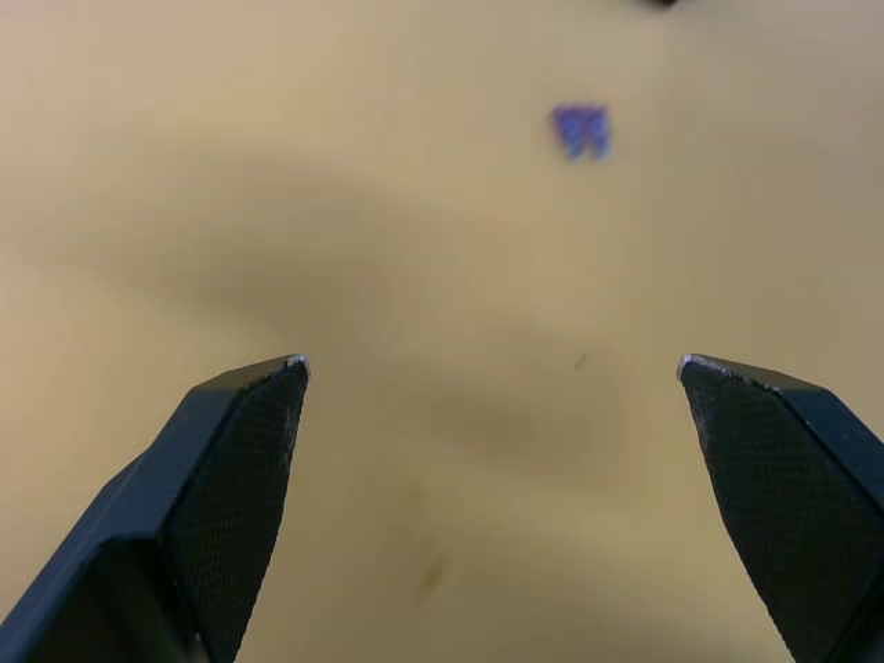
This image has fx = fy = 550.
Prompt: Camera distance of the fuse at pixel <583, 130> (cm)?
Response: 18.6 cm.

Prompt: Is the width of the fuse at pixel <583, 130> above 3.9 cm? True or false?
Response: False.

